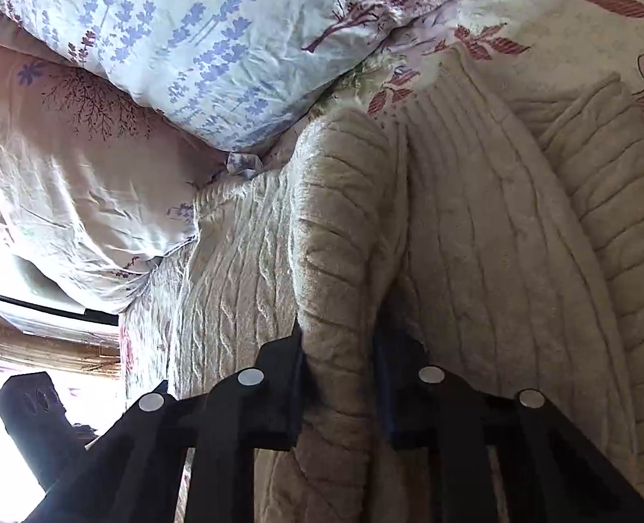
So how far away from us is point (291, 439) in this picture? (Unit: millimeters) 69 mm
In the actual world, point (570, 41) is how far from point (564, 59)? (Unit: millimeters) 11 mm
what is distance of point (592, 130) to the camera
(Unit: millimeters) 87 mm
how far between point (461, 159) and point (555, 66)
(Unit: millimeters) 65 mm
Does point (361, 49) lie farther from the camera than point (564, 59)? yes
